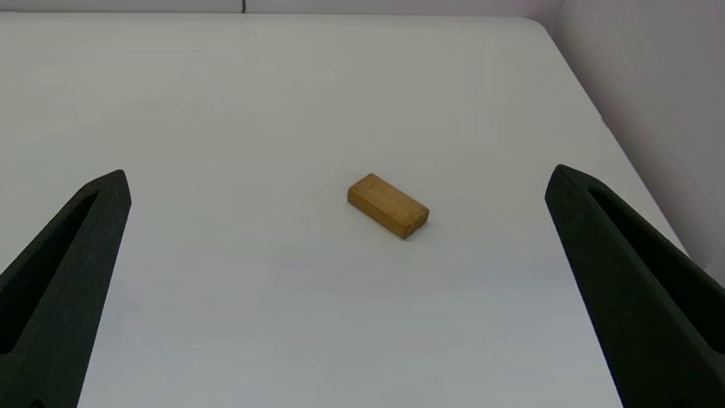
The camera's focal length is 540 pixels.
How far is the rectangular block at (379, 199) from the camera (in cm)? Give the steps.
True span: about 6.0 cm
Edges: (355, 183), (419, 226)
Apparent span = sqrt((419 - 355)^2 + (226 - 183)^2) = 77 px
Depth = focal length * true span / apparent span = 540 * 6.0 / 77 = 42.1 cm
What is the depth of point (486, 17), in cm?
67.1
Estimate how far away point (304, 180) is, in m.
0.44
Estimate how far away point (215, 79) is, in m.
0.56
